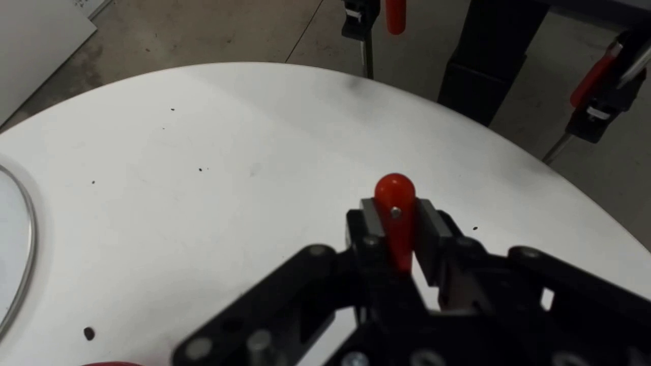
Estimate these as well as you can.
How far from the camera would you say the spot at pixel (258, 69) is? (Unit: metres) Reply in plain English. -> It's roughly 0.397 m from the lens.
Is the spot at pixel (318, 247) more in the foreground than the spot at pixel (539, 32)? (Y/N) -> Y
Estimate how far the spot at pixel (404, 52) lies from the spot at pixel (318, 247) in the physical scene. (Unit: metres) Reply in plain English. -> Roughly 1.213 m.
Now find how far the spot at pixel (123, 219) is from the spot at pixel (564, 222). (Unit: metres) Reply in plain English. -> Roughly 0.397 m.
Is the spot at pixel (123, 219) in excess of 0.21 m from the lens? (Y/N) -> Y
